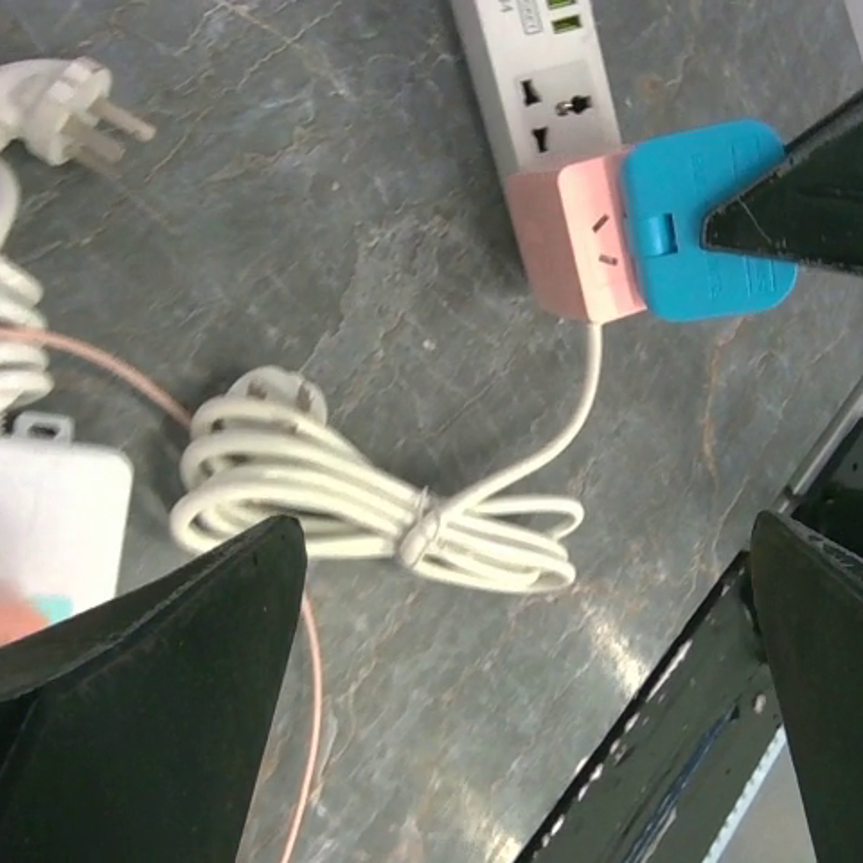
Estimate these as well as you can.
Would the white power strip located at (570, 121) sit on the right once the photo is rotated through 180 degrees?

no

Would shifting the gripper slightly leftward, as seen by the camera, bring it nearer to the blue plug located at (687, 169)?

no

